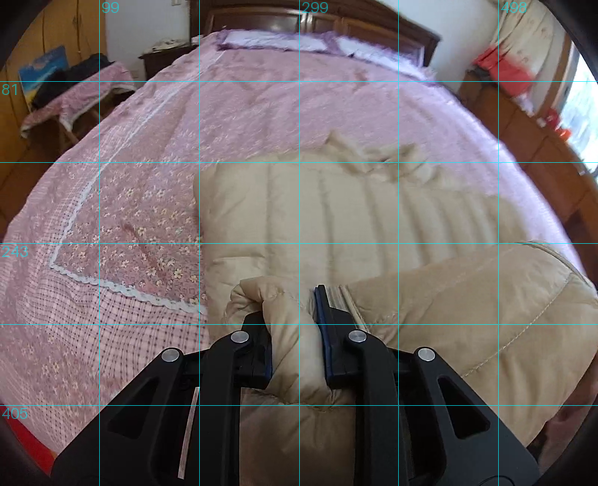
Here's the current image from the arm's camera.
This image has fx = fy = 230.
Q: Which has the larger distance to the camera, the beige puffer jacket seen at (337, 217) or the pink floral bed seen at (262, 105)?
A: The pink floral bed
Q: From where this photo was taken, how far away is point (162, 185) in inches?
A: 9.8 inches
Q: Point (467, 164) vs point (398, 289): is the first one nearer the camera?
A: No
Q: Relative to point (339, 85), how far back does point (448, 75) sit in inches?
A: 31.4 inches
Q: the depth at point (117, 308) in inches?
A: 5.9 inches
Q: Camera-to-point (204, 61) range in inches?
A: 27.4 inches
